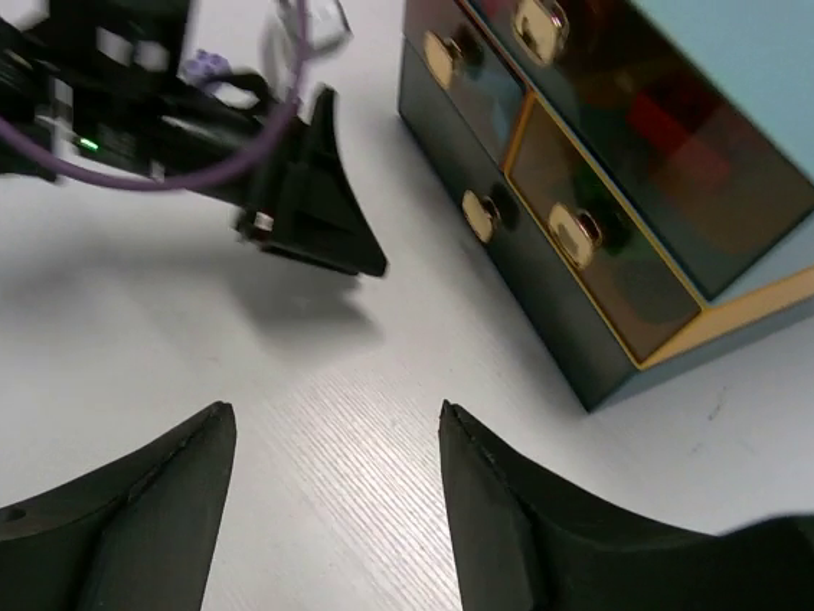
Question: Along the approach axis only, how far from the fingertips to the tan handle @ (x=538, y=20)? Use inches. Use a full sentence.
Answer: In the gripper's forward direction, the gap from the tips to the tan handle @ (x=538, y=20) measures 9.2 in.

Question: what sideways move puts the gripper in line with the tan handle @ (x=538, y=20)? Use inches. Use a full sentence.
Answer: In the left-right direction, the tan handle @ (x=538, y=20) is displaced from the claw by 3.8 in right.

